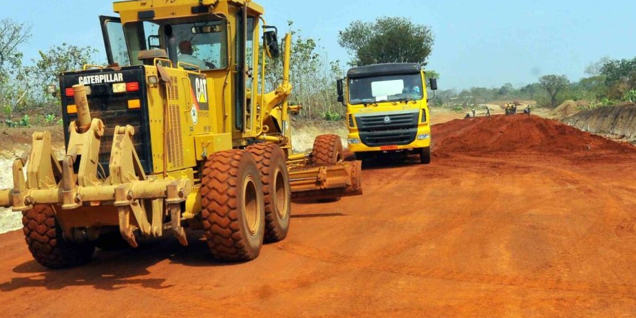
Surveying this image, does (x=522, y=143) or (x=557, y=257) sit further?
(x=522, y=143)

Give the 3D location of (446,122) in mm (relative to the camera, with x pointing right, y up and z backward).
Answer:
(9028, 2531, -52505)

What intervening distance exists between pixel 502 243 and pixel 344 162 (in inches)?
172

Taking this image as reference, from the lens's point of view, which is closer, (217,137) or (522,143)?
(217,137)

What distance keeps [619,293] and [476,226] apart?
3661mm

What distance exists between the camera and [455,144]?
28493 mm

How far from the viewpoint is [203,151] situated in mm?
9276

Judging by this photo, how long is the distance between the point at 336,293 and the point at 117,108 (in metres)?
3.12

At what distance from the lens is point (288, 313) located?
247 inches

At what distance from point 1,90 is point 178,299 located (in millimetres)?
26925

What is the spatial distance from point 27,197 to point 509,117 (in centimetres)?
3899

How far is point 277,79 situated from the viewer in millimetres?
17156

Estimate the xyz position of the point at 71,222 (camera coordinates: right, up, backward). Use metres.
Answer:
(-2.54, -0.66, -7.86)

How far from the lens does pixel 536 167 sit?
18.0m

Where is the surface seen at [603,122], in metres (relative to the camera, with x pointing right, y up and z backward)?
(14.55, 1.89, -37.74)

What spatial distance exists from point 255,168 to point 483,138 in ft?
72.6

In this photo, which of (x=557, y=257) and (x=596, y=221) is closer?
(x=557, y=257)

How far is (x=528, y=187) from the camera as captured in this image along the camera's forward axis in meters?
13.9

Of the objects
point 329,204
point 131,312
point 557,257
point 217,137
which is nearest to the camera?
point 131,312

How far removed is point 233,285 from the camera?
7.32 metres

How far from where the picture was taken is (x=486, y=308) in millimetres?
6078

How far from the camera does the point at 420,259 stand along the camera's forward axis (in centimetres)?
809

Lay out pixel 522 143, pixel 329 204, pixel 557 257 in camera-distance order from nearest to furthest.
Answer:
pixel 557 257 < pixel 329 204 < pixel 522 143
